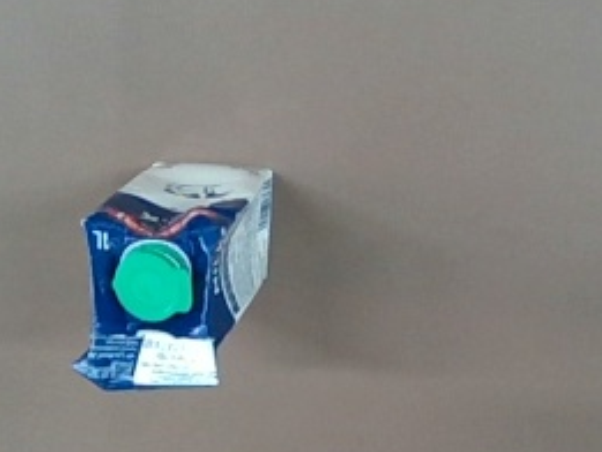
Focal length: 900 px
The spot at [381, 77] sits 0.545 m from the camera.
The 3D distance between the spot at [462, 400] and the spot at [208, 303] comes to 0.264 m.
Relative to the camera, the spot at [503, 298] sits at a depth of 0.567 m.
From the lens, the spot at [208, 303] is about 0.378 m away.
